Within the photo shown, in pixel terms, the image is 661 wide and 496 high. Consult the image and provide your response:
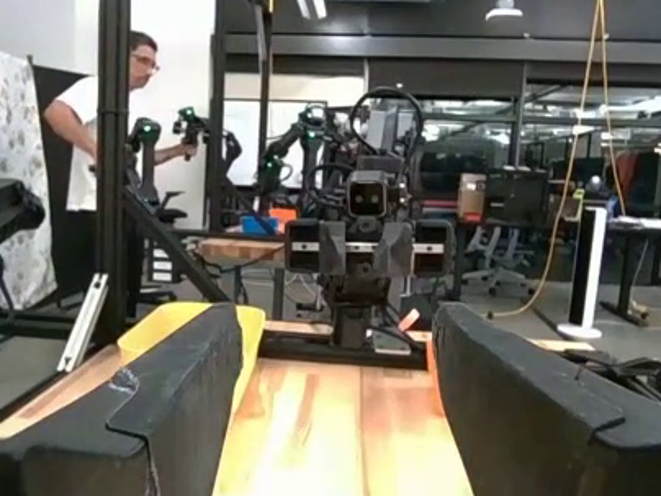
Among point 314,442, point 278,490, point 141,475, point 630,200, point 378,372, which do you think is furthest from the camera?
point 630,200

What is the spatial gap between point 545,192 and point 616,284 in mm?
1283

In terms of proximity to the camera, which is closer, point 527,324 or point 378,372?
point 378,372

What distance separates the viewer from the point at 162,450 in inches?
2.35

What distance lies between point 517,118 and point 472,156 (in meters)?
0.485

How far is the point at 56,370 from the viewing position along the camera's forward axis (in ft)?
2.188

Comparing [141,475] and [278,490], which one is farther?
[278,490]

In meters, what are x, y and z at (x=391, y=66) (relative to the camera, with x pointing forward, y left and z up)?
(4.507, -0.509, 1.533)

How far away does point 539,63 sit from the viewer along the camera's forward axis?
14.787ft

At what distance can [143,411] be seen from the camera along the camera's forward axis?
0.062m

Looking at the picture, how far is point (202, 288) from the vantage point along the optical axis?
755mm

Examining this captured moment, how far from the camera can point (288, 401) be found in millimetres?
628

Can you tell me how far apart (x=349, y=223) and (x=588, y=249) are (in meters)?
3.627

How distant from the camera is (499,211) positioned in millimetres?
3881

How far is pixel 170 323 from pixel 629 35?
5016mm

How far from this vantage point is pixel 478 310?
4218mm

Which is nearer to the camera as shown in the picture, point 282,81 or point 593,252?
point 593,252

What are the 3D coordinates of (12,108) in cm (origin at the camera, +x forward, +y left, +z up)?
(318.8, 200.2, 87.5)

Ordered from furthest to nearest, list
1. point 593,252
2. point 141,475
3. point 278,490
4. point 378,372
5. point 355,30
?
point 355,30 > point 593,252 > point 378,372 > point 278,490 > point 141,475

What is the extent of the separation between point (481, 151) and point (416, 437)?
4.341 metres

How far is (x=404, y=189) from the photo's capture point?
635 mm

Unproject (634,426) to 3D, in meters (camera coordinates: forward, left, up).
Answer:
(0.064, -0.035, -0.021)

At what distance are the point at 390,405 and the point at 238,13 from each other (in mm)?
3846
